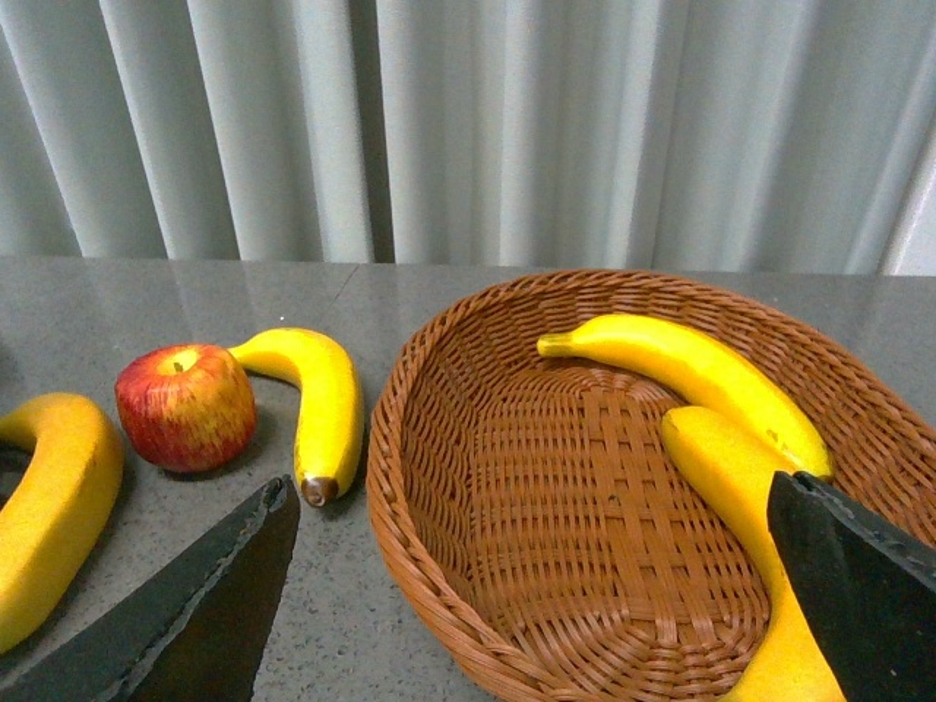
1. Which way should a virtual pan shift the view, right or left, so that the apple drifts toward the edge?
right
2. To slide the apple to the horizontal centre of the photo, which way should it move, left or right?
right
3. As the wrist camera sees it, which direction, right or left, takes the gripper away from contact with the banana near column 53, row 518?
right
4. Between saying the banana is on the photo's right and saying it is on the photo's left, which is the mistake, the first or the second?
the first
